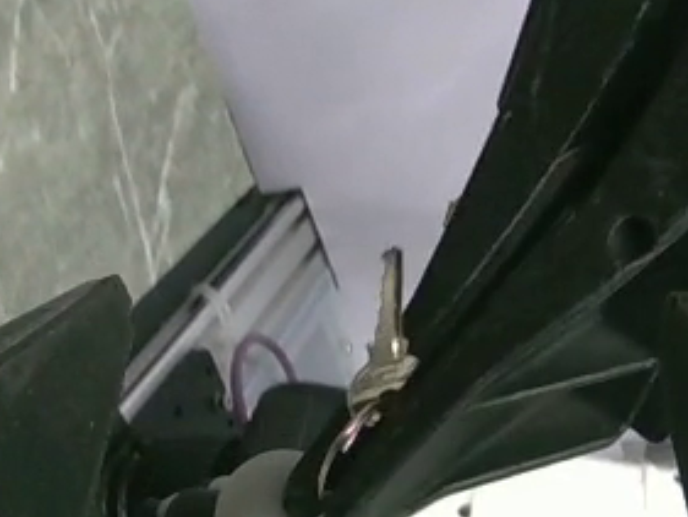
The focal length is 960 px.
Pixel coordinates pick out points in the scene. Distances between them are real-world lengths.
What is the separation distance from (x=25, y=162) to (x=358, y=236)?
31.6cm

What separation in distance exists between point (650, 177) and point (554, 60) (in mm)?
29

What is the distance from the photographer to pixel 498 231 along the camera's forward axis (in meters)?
0.18

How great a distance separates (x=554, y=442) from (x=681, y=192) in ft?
0.22

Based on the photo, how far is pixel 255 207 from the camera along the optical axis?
718 millimetres

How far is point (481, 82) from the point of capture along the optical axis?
0.67 meters

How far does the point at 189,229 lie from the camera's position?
628 mm

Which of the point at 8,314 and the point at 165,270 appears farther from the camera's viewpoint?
the point at 165,270

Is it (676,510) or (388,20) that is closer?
(676,510)

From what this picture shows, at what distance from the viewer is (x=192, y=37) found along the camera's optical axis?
65.5 cm

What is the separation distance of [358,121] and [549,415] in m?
0.53

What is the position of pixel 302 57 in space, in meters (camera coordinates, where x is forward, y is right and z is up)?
(0.698, -0.030, 0.147)

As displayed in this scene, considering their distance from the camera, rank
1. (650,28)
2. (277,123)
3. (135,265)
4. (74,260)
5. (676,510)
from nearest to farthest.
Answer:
(650,28) < (676,510) < (74,260) < (135,265) < (277,123)

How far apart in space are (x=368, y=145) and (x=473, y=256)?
54.8 centimetres

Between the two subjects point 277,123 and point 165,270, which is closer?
point 165,270

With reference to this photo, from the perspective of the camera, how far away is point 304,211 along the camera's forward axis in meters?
0.76

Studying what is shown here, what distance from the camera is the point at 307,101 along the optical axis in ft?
2.35

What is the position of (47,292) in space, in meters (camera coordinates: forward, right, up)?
(0.506, -0.150, -0.017)

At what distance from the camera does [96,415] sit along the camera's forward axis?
141 millimetres

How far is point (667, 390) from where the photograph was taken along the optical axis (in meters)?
0.14

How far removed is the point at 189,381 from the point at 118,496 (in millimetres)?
101

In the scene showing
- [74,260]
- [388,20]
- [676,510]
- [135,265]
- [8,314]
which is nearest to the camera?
[676,510]

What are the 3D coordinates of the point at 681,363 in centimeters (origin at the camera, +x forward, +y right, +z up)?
(13.3, 4.8, -1.5)
